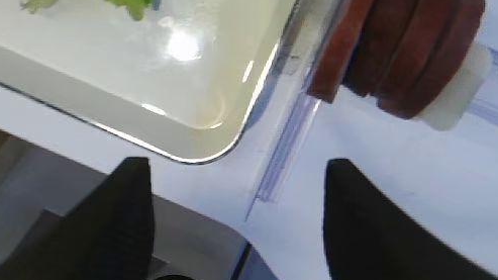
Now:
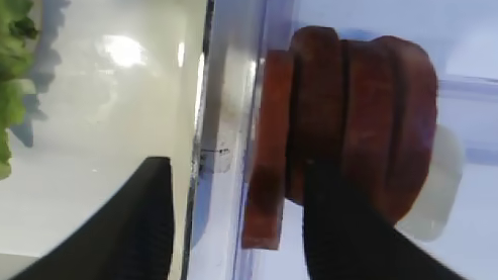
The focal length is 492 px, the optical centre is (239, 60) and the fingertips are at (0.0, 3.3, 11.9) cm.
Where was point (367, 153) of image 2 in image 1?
[420, 39]
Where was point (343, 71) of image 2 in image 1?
out of view
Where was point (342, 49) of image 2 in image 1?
out of view
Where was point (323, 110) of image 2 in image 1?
[398, 4]
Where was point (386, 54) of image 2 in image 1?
out of view
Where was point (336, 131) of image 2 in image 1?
[402, 22]
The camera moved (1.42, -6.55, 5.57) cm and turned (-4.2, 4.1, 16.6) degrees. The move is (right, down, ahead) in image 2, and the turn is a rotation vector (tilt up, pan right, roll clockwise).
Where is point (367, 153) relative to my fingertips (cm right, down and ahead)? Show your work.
Same point in image 1: (420, 39)
Lens distortion: small
Corrected for the turn = (420, 39) rotated by (4.2, -4.1, -16.6) degrees = (365, -41)
Shift in y = -41 - 153 = -194 px
Pixels from centre = -41 - 60 = -101 px
Depth = (focal length * move down - pixels from centre * move ahead) / shift = (492 * (-6.55) - (-101) * 5.57) / (-194) = (-3222.6 - (-562.57)) / (-194) = -2660.03 / (-194) = 13.7 cm
Right of the camera = (x - centre x) * depth / focal length = (367 - 239) * 13.7 / 492 = 3.6 cm
Down from the camera = (y - centre y) * depth / focal length = (153 - 60) * 13.7 / 492 = 2.6 cm
From the fingertips = (right, down, depth) - fingertips = (3.6, 2.6, 13.7) - (0.0, 3.3, 11.9) = (3.6, -0.7, 1.8) cm
Between the fingers? no
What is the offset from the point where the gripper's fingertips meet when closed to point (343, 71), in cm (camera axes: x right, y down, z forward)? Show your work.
Same point in image 1: out of view, so can't triangulate
Estimated depth ~ 14.1 cm
Right of the camera = (x - centre x) * depth / focal length = (343 - 239) * 14.1 / 492 = 3.0 cm
Down from the camera = (y - centre y) * depth / focal length = (71 - 60) * 14.1 / 492 = 0.3 cm
From the fingertips = (right, down, depth) - fingertips = (3.0, 0.3, 14.1) - (0.0, 3.3, 11.9) = (3.0, -3.0, 2.2) cm
Between the fingers? no
